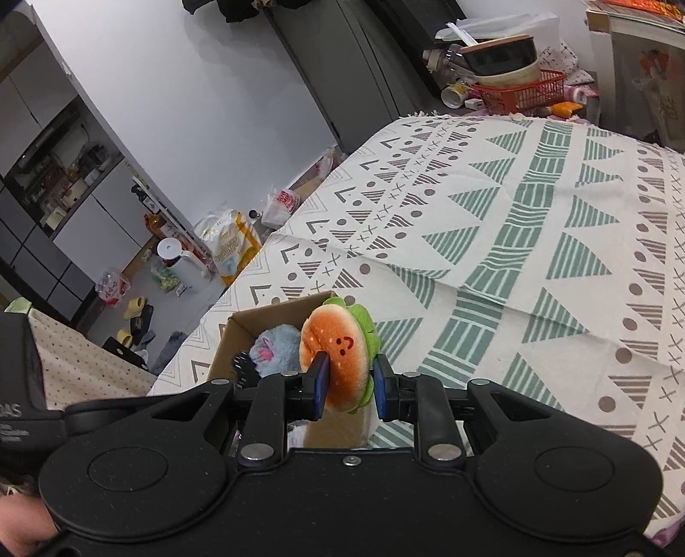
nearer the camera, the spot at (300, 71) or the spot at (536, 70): The spot at (536, 70).
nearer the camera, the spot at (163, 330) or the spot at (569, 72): The spot at (569, 72).
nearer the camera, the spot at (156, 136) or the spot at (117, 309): The spot at (156, 136).
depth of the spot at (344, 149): 1.72 m.
